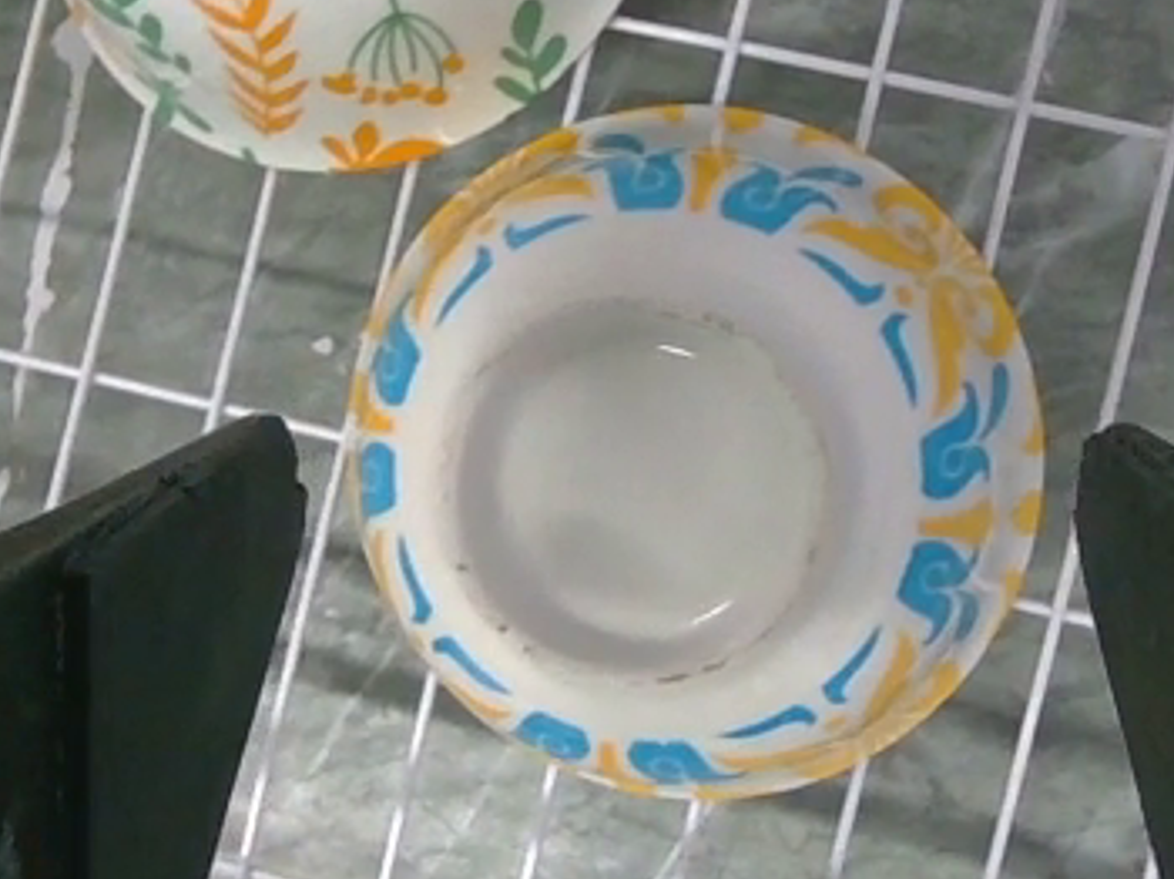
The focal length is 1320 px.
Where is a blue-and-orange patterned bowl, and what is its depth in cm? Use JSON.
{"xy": [699, 444], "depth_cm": 17.8}
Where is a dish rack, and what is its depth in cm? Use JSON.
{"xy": [477, 873], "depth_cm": 28.3}
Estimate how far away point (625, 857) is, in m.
0.279
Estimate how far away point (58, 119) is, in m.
0.297
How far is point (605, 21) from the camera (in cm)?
23.6
